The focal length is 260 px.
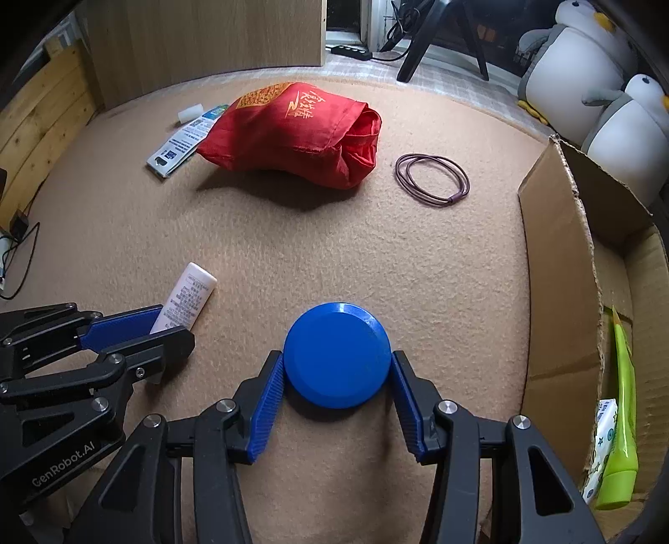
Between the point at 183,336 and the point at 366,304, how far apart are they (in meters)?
0.098

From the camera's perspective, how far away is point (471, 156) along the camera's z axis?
0.178m

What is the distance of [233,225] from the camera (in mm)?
156

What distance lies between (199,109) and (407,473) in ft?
1.215

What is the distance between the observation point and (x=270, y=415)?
89 mm

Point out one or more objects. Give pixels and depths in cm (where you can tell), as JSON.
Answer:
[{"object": "purple hair tie", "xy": [433, 178]}, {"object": "open cardboard box", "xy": [560, 293]}, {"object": "blue round lid", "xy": [338, 355], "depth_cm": 11.1}, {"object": "red cloth bag", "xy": [292, 133], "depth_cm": 13.0}, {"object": "small white pack", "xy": [601, 443]}, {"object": "green tube", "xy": [622, 418]}]

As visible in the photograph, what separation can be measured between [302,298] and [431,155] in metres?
0.147

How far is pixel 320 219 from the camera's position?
15.5 cm

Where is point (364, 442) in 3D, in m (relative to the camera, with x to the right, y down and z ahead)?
(0.014, 0.075, 0.112)

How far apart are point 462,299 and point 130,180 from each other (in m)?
0.312

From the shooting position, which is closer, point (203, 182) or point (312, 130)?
point (312, 130)

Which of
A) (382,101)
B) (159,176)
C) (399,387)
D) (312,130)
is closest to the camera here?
(399,387)

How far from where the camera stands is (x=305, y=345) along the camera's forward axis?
0.113 metres

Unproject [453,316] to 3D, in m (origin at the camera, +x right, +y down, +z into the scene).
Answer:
(0.065, 0.014, 0.132)

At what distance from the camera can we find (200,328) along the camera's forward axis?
5.25 inches

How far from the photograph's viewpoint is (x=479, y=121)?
7.91 inches

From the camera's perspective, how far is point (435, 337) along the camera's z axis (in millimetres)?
129

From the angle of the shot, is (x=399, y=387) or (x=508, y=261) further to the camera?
(x=508, y=261)
